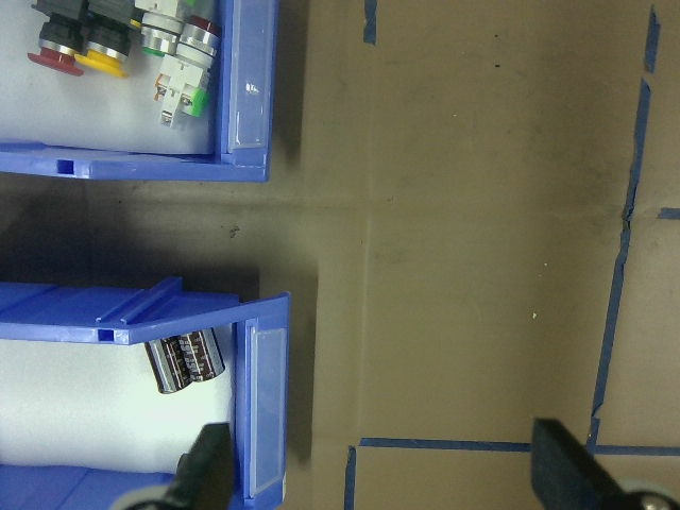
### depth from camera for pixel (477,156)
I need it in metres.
0.429 m

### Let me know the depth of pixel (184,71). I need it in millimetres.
355 mm

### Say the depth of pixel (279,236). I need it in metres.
0.445 m

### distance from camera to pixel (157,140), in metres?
0.400 m

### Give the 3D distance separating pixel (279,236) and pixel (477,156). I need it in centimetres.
18.8 cm

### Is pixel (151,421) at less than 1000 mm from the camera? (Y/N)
Y

